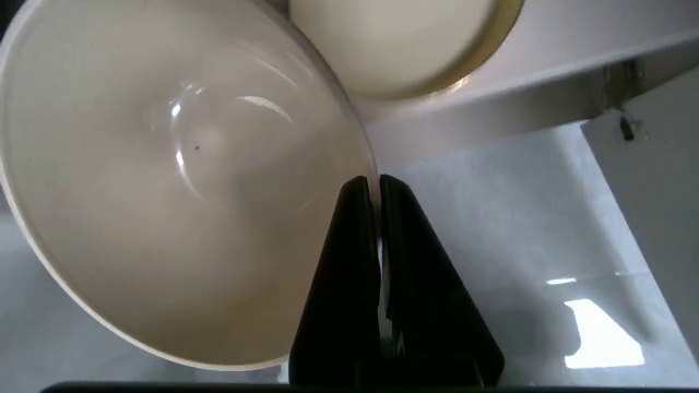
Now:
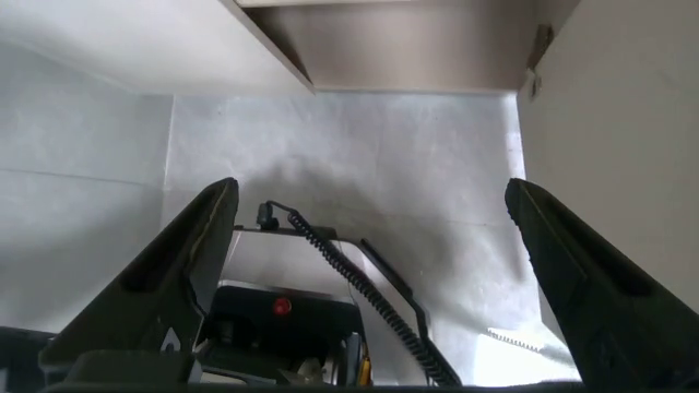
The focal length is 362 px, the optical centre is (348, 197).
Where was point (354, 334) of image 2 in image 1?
out of view
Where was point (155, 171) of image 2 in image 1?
hidden
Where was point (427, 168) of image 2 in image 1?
[482, 229]
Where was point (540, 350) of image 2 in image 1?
out of view
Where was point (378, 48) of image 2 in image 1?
[381, 118]
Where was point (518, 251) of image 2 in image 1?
[634, 304]
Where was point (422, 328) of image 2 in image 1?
out of view
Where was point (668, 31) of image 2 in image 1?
out of view
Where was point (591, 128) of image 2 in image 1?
out of view
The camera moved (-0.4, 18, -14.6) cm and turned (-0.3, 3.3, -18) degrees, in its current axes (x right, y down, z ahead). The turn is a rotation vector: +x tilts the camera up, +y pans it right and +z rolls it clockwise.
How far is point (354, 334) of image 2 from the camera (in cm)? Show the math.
Same point in image 1: out of view, so can't triangulate
Depth by eye ~ 57.2 cm
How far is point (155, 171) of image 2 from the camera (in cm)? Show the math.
Same point in image 1: hidden, so can't triangulate
Depth by eye ~ 92.0 cm
